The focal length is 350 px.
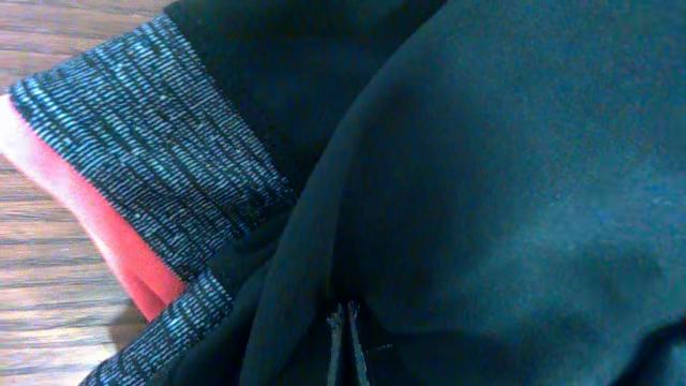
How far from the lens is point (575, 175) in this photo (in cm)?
11.5

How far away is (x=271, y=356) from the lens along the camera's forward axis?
0.274 feet

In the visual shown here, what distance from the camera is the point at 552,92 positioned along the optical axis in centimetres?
11.2

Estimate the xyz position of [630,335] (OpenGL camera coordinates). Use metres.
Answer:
(0.105, -0.052, -0.127)

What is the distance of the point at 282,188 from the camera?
3.80 inches

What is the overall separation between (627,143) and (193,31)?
0.142 metres

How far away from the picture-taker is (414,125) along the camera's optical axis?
0.104 meters

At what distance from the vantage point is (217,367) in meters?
0.087

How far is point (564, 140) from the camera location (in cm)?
11.4

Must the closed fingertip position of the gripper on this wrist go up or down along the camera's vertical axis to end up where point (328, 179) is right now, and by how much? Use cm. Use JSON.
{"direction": "up", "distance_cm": 3.8}

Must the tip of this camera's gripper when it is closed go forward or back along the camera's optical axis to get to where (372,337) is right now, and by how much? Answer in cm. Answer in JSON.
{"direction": "back", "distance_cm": 2.3}

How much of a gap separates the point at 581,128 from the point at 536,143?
0.019 meters

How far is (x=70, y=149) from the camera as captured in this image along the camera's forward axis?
0.084 m

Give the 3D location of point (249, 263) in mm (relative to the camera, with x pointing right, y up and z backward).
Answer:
(-26, -18, -92)

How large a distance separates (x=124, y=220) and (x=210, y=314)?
3.3 cm

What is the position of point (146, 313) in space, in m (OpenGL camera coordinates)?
(-0.053, -0.032, -0.091)

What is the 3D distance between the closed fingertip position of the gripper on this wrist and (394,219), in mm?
32

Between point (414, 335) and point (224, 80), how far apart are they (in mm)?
93

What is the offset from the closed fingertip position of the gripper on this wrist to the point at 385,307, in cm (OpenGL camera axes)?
(1.3, -0.1, -1.0)

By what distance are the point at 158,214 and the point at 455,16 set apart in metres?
0.100

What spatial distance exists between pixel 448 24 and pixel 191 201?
0.089m

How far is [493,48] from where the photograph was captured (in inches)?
4.18
